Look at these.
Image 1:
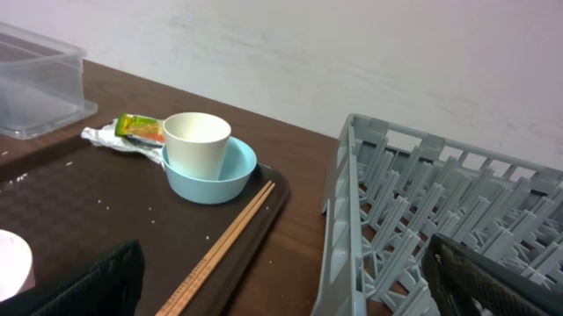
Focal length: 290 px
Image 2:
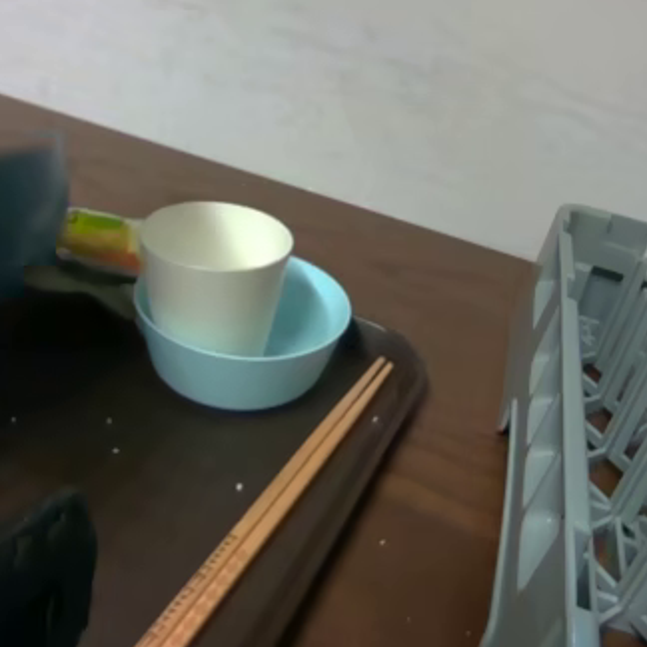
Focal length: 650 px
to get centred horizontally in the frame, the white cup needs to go right.
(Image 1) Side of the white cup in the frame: left.
